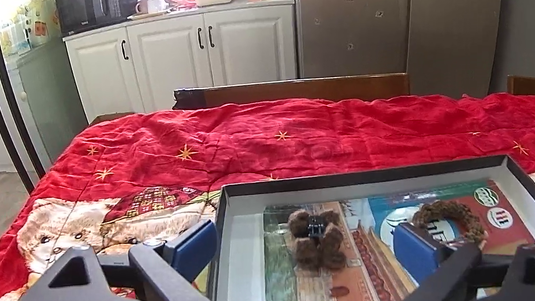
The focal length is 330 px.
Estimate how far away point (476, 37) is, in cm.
129.4
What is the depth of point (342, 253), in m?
0.260
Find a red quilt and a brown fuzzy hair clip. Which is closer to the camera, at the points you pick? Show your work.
Red quilt: at (136, 177), depth: about 38.2 cm
Brown fuzzy hair clip: at (317, 236), depth: about 25.6 cm
Comparison: 25.6 < 38.2
Answer: brown fuzzy hair clip
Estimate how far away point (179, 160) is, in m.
0.408
